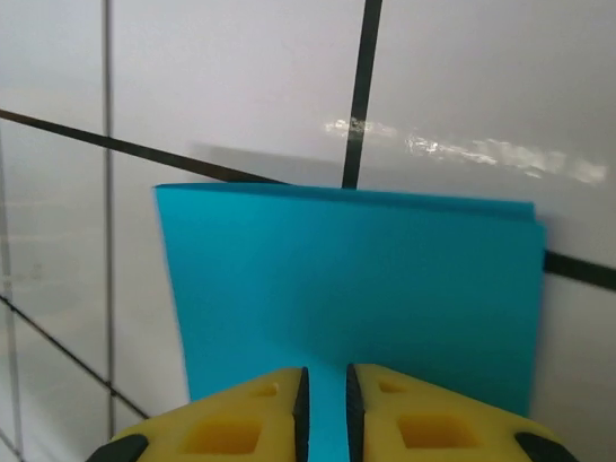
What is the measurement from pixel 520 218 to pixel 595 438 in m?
0.041

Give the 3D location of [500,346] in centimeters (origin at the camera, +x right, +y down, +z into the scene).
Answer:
(3.5, 2.1, 8.1)

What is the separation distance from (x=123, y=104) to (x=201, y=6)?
4.7cm

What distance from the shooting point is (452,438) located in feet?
0.233

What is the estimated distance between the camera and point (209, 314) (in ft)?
0.403

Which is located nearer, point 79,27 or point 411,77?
point 411,77

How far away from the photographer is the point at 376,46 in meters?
0.090

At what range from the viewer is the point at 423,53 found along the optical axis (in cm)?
8.4

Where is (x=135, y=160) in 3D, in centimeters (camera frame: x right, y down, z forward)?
(-5.7, -2.3, 14.8)

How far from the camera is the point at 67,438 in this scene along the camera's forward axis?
22.2cm

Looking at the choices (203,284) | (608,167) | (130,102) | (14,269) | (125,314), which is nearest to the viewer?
(608,167)

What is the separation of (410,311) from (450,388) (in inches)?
0.68

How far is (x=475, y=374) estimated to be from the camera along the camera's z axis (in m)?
0.085

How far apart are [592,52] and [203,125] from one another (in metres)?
0.094

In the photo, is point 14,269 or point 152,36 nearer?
point 152,36

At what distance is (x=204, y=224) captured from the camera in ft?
0.372

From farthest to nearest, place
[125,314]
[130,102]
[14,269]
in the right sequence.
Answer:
1. [14,269]
2. [125,314]
3. [130,102]

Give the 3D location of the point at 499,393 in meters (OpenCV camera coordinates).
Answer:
(0.036, 0.031, 0.084)

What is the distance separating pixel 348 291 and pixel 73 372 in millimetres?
166

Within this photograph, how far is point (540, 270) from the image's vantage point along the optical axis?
7.4 cm

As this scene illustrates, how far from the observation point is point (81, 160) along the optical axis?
170mm

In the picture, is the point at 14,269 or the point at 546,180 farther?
the point at 14,269

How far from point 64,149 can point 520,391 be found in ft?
0.579
